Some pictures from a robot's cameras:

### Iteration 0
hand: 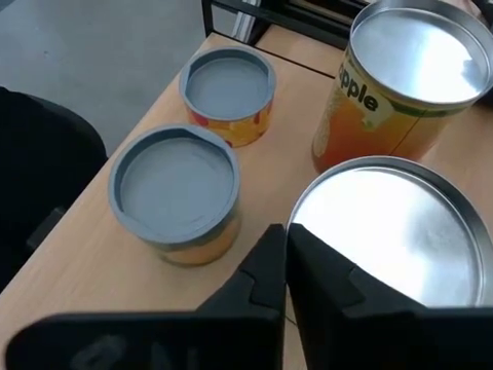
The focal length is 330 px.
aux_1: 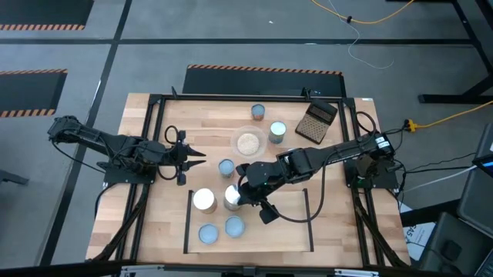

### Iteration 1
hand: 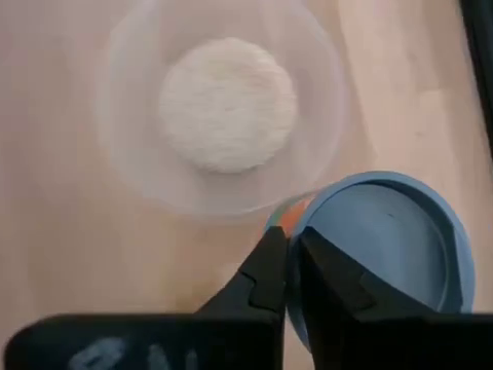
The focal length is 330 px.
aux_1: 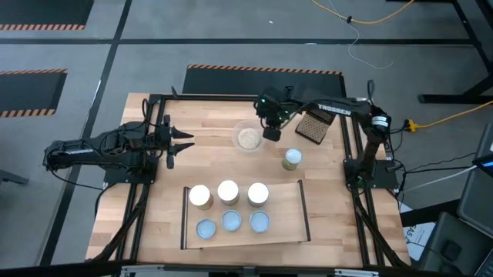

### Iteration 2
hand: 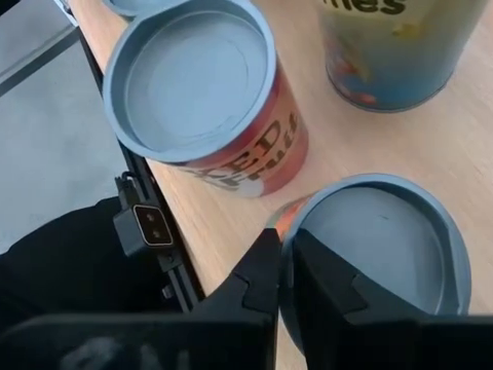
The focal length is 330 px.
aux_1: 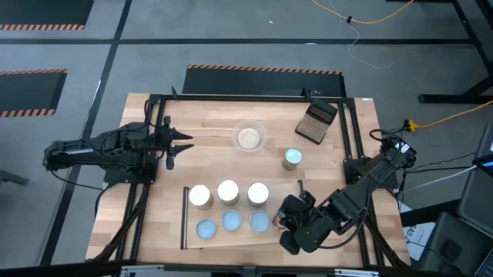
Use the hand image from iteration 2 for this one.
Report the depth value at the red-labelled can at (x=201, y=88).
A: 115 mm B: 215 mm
A
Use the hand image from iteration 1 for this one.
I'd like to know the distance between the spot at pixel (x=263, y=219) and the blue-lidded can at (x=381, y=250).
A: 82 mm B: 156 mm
B
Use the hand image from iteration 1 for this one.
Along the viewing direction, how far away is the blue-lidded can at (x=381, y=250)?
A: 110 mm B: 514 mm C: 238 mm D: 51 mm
A
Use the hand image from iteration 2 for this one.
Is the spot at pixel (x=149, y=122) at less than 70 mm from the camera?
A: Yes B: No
B
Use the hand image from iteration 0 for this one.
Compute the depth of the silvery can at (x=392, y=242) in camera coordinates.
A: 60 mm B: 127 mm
B
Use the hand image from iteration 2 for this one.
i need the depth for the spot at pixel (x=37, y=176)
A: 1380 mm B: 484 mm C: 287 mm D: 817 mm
A
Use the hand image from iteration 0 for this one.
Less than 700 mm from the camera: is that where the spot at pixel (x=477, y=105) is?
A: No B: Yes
B
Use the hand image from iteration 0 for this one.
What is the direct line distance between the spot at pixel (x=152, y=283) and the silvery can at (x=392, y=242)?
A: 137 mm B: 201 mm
A
